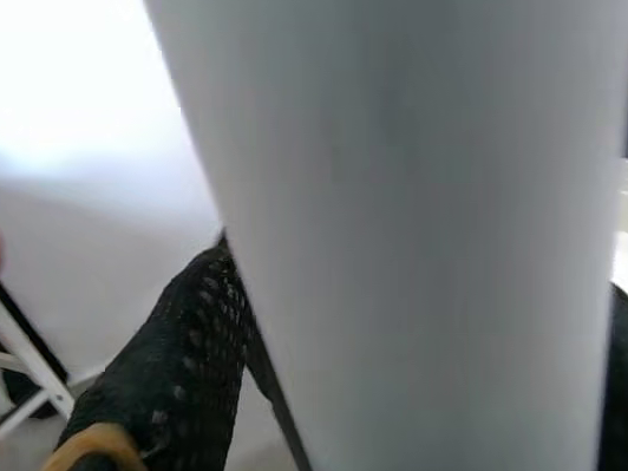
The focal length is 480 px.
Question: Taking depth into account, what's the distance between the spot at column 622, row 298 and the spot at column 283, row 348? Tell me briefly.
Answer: roughly 0.049 meters

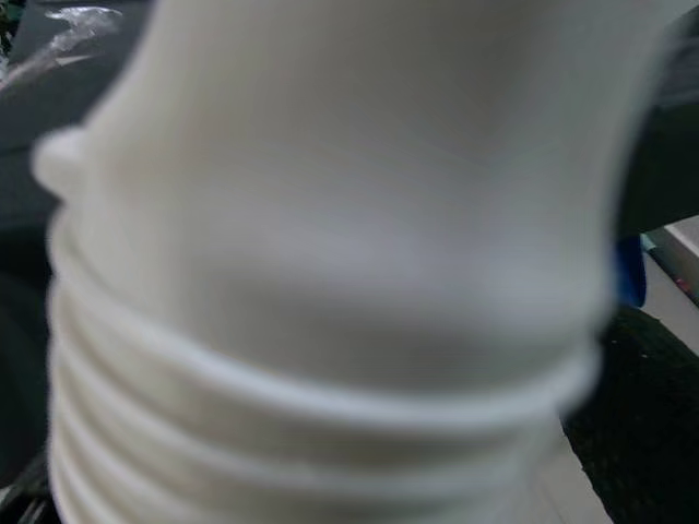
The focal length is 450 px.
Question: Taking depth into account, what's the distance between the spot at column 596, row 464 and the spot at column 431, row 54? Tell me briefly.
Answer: roughly 0.076 meters

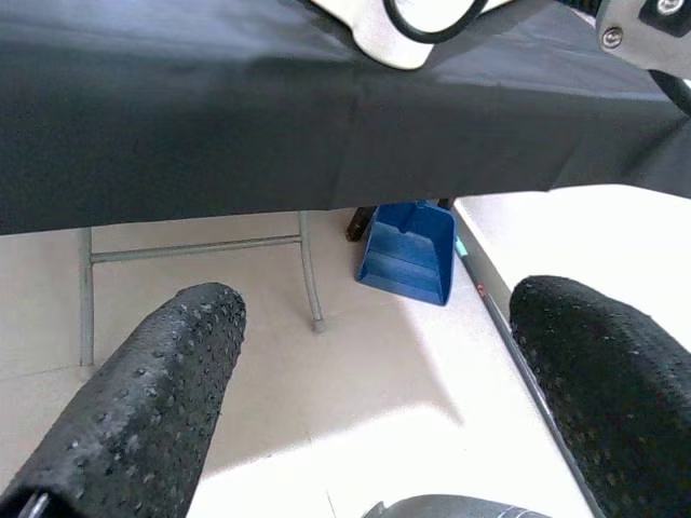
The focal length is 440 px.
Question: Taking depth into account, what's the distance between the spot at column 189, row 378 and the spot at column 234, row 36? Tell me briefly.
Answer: roughly 0.255 meters

